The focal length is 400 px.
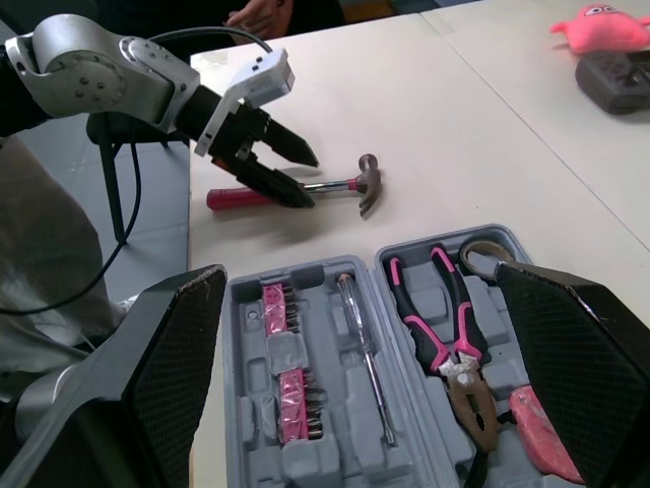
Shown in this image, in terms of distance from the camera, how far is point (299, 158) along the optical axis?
412 mm

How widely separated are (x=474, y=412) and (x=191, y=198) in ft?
1.11

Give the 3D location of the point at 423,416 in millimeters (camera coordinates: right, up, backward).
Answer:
(62, -110, -252)

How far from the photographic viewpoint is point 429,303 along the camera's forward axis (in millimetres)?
311

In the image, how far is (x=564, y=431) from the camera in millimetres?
76

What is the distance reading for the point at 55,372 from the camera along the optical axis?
0.38 metres

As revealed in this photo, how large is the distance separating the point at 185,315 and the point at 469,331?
0.25 meters

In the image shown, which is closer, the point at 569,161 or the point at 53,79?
the point at 53,79

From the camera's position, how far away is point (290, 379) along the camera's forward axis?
0.898ft

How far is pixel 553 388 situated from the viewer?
7.9 centimetres

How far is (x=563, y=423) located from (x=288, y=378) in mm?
219

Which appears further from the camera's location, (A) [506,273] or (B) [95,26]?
(B) [95,26]

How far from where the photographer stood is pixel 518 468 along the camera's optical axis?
0.766 ft

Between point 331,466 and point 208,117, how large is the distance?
0.29 metres

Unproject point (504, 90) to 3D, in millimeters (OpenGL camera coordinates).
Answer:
(227, 195, -499)

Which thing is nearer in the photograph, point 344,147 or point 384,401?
point 384,401

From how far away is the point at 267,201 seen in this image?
40.8 centimetres

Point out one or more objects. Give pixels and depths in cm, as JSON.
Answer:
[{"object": "screwdriver", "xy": [352, 313], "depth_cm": 30.9}]
